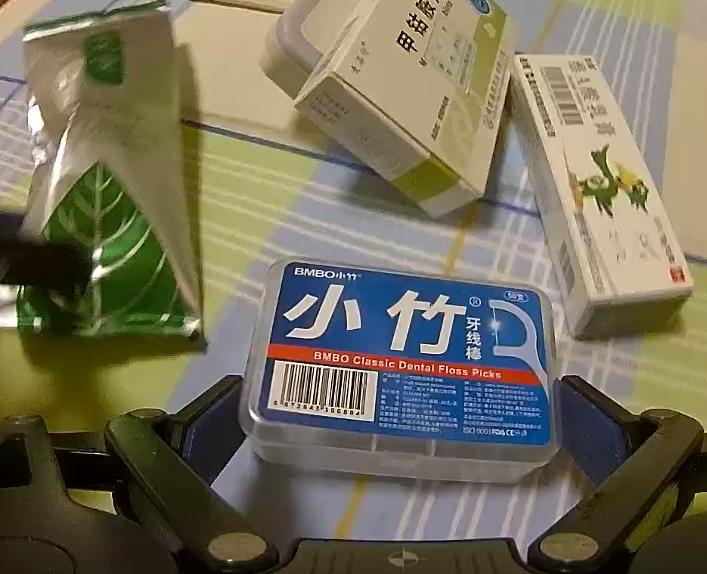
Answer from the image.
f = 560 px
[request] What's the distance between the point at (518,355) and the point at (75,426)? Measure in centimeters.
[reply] 15.0 cm
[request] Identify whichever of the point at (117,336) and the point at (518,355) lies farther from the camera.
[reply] the point at (117,336)
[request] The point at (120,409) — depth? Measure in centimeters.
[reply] 18.3 cm
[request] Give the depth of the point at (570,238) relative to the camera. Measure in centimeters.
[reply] 17.6 cm
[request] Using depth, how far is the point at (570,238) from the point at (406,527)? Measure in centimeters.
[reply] 10.5 cm
